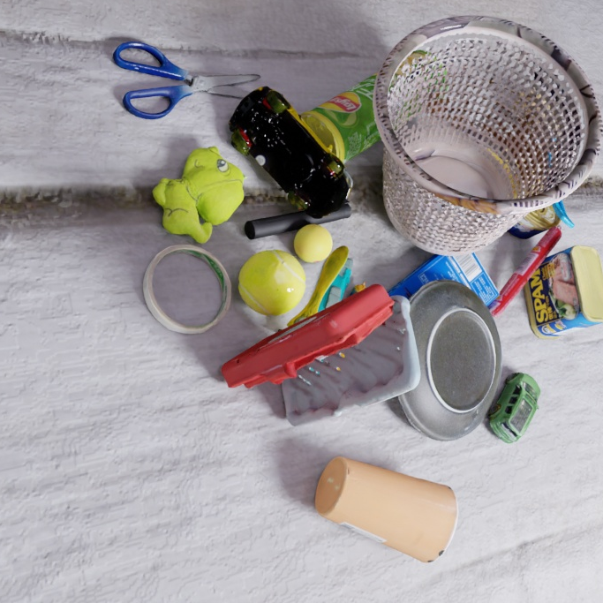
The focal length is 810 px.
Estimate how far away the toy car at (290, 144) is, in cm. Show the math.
Edges: (241, 100), (338, 209)
True span ≈ 15.1 cm
Span in the image = √((338 - 241)² + (209 - 100)²) = 146 px
Depth = focal length · true span / span in the image = 810 · 15.1 / 146 = 83.8 cm
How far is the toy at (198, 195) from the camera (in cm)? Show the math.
Edges: (230, 163), (165, 229)
True span ≈ 9.2 cm
Span in the image = √((230 - 165)² + (229 - 163)²) = 93 px
Depth = focal length · true span / span in the image = 810 · 9.2 / 93 = 80.1 cm
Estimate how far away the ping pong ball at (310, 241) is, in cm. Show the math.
Edges: (293, 243), (333, 244)
True span ≈ 4.2 cm
Span in the image = √((333 - 293)² + (244 - 243)²) = 40 px
Depth = focal length · true span / span in the image = 810 · 4.2 / 40 = 85.0 cm
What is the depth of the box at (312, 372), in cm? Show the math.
Edges: (226, 385), (403, 297)
True span ≈ 17.4 cm
Span in the image = √((403 - 226)² + (385 - 297)²) = 198 px
Depth = focal length · true span / span in the image = 810 · 17.4 / 198 = 71.2 cm
